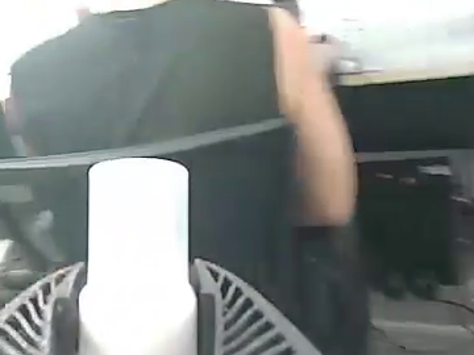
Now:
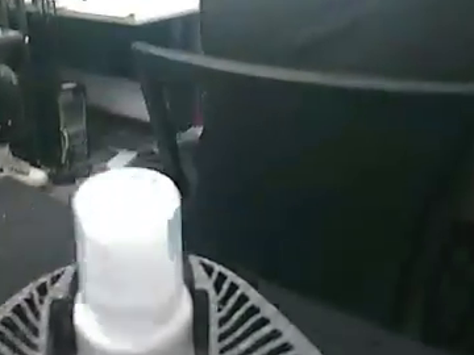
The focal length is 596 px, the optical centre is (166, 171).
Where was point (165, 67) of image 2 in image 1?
out of view
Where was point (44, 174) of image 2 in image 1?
out of view
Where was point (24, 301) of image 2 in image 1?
on the gripper
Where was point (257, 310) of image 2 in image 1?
on the gripper
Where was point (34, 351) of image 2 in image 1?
on the gripper
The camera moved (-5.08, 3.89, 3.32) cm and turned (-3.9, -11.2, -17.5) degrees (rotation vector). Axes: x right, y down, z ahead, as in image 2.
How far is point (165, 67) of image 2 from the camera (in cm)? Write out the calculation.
Match in image 1: out of view, so can't triangulate
Depth by eye ≈ 71.8 cm
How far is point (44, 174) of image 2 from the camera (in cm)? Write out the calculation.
Match in image 1: out of view, so can't triangulate
Depth by eye ≈ 206.7 cm
